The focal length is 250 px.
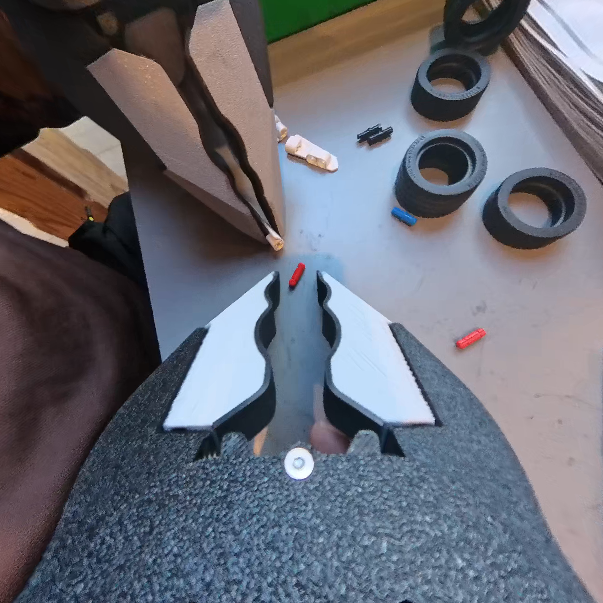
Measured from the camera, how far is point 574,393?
4.94 inches

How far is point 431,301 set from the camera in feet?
0.472

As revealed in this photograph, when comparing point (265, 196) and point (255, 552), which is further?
point (265, 196)

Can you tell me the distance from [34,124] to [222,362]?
0.276m

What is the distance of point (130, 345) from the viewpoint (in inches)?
7.87

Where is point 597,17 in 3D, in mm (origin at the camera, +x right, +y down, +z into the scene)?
(166, -160, 142)

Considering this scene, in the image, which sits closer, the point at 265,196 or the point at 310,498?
the point at 310,498

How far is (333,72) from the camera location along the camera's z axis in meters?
0.187

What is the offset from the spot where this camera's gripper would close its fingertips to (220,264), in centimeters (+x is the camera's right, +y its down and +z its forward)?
(-5.2, -1.0, 1.3)

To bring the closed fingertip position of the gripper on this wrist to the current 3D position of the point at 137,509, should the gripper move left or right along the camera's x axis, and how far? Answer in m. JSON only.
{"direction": "left", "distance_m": 0.029}

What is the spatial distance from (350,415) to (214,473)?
36 millimetres

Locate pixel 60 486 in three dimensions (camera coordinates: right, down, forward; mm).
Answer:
(-128, 98, 134)

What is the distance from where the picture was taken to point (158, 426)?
62 mm

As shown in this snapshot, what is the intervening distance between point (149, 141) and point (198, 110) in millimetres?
90

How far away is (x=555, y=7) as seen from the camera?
15.0 cm

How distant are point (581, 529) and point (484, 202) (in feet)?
0.550

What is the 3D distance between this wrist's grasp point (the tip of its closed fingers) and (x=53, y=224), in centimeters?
89.0

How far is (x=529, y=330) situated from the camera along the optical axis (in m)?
0.134

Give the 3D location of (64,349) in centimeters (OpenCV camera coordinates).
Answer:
(-15.2, 3.1, 16.2)

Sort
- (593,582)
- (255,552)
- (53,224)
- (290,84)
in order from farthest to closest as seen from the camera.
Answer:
(53,224), (290,84), (593,582), (255,552)

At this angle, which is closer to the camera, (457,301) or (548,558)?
(548,558)

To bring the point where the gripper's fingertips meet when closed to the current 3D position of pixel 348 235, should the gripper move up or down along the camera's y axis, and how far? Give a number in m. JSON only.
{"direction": "up", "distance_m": 0.028}

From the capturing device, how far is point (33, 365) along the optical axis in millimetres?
147

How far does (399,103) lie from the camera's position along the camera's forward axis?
0.174 metres

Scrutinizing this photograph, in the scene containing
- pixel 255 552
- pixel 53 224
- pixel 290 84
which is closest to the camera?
pixel 255 552

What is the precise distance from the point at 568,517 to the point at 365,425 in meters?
0.134

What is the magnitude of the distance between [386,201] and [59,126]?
0.266 meters
